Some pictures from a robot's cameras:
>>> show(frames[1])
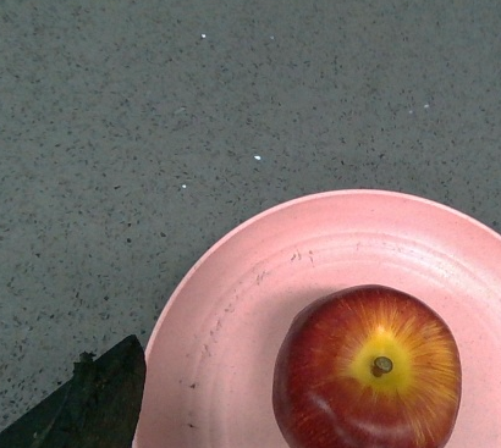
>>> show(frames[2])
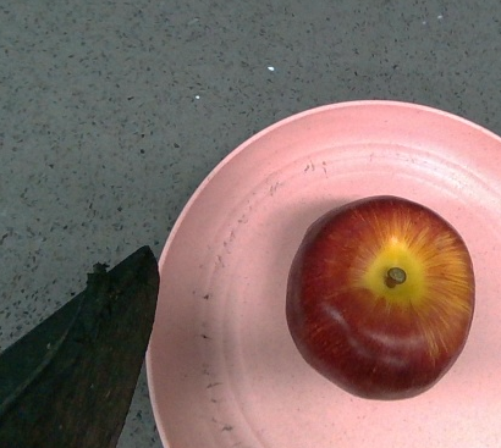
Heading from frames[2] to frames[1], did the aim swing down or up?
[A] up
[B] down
[A] up
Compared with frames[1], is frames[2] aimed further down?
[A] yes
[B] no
[A] yes
